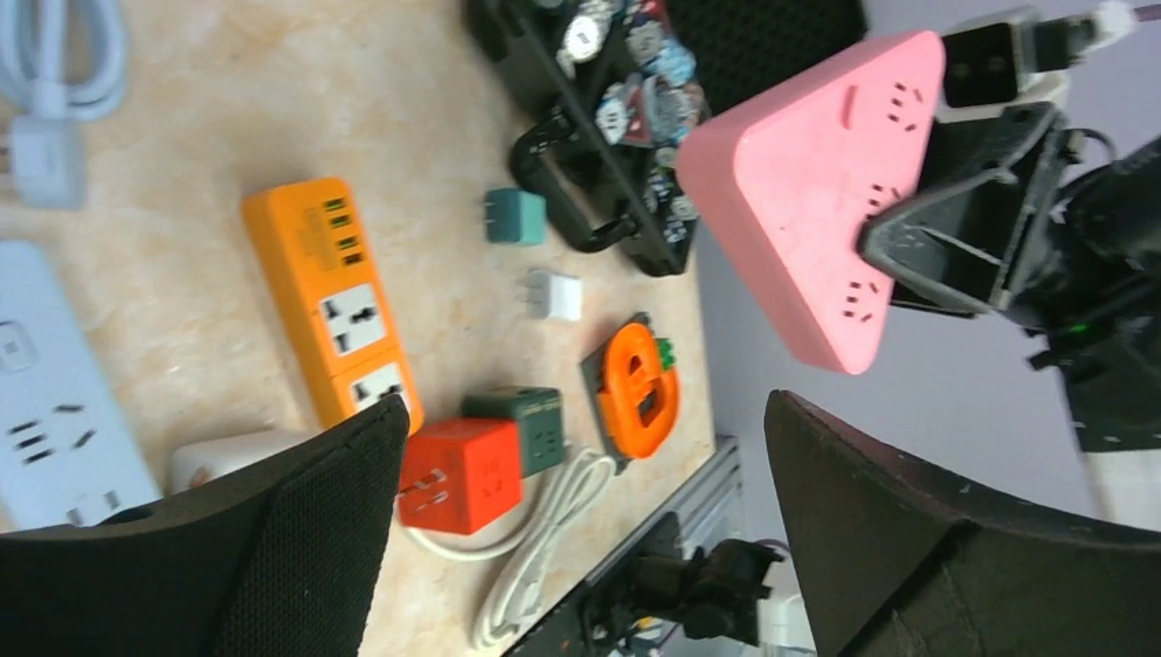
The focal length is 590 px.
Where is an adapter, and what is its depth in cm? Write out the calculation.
Pixel: (304, 225)
Opposite edges: (287, 331), (384, 294)
Span in pixels = sqrt((384 - 287)**2 + (331 - 294)**2) = 104 px
Real span ~ 5.6 cm
Depth = focal length * real span / span in pixels = 590 * 5.6 / 104 = 31.8 cm
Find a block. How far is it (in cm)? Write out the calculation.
Pixel: (518, 208)
Opposite edges: (486, 216), (545, 216)
Span in pixels = 545 - 486 = 59 px
Real span ~ 4.8 cm
Depth = focal length * real span / span in pixels = 590 * 4.8 / 59 = 48.0 cm
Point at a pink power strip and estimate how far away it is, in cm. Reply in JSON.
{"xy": [796, 164], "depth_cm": 21.8}
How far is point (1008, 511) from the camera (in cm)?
7.6
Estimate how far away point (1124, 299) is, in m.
0.317
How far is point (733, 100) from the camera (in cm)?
71.3
